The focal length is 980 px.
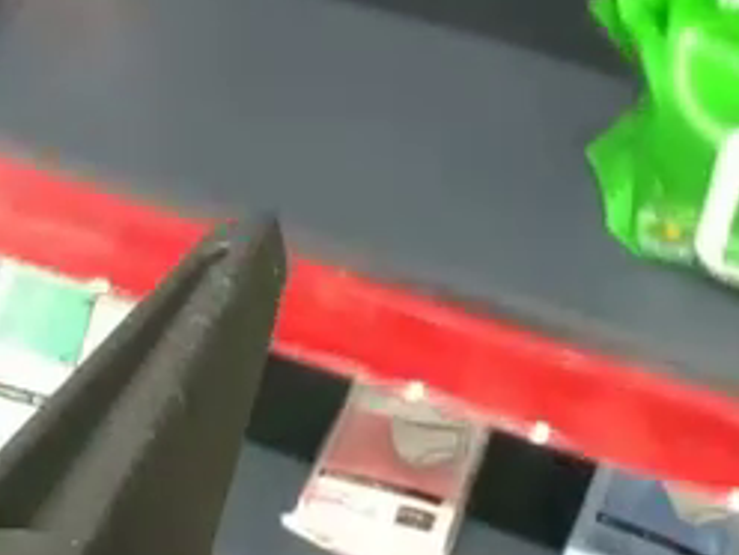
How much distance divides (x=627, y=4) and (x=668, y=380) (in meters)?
0.127

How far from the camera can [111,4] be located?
467 mm

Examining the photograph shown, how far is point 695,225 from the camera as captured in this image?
1.047 feet

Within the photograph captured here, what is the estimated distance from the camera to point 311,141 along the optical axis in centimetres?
40.5

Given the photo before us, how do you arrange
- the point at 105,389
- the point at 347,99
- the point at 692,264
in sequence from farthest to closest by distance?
1. the point at 347,99
2. the point at 692,264
3. the point at 105,389

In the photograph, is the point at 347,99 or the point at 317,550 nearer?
the point at 347,99

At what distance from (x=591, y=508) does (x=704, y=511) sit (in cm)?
8.5

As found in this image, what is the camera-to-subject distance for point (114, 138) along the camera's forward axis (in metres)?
0.410

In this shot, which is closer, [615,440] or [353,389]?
[615,440]

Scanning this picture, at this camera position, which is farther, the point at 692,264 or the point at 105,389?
the point at 692,264

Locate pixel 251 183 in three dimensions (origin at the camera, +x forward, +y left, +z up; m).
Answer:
(0.390, 0.043, 0.035)

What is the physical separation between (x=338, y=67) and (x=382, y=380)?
14.4 cm

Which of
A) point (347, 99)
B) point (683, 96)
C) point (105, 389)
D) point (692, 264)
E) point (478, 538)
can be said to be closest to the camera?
point (105, 389)

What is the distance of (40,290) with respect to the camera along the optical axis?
2.623 feet

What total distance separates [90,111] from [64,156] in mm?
26

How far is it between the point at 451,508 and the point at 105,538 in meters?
0.645

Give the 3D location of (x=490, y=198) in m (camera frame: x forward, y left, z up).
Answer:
(0.381, -0.047, 0.030)

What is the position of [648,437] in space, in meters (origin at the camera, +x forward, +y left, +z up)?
(0.336, -0.097, -0.057)

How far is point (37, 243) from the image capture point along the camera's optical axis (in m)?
0.428

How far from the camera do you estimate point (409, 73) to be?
432 mm

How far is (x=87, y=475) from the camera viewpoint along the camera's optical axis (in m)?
0.091

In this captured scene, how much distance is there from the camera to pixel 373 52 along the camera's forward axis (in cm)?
44.2

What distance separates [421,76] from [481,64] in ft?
0.091
